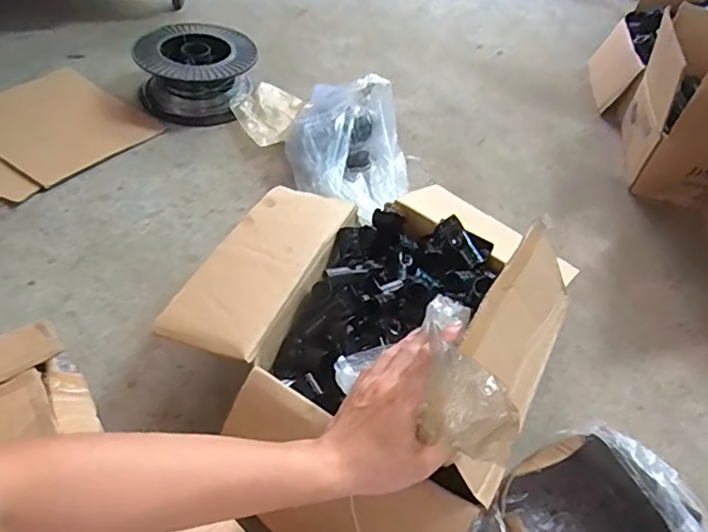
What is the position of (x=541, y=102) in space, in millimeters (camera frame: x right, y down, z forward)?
(452, -394, 1315)

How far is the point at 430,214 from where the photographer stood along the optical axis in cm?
79.3

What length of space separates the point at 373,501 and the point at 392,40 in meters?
1.249

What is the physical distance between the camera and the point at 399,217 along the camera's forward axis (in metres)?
0.767

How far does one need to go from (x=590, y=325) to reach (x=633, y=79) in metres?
0.692

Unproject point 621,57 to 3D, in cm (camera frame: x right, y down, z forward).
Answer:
(63.1, -49.0, 128.7)

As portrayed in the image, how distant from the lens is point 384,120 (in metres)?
0.984

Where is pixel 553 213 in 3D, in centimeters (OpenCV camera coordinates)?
(38.0, -9.9, 103.9)

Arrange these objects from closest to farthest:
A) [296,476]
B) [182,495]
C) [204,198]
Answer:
1. [182,495]
2. [296,476]
3. [204,198]

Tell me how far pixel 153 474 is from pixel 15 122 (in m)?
0.943

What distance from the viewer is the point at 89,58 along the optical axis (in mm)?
1264

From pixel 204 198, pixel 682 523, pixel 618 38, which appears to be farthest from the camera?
pixel 618 38

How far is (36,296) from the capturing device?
78.3 centimetres

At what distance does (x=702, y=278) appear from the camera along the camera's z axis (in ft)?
3.212

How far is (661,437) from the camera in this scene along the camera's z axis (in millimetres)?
744

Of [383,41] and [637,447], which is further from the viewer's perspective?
[383,41]

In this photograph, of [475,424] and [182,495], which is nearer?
[182,495]

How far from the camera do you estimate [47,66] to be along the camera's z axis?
1.246m

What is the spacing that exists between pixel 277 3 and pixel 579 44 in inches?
33.72

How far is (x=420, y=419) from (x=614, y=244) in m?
0.730

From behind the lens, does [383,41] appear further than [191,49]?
Yes

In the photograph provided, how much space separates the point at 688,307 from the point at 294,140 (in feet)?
2.425

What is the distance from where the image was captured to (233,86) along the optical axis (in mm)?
1097
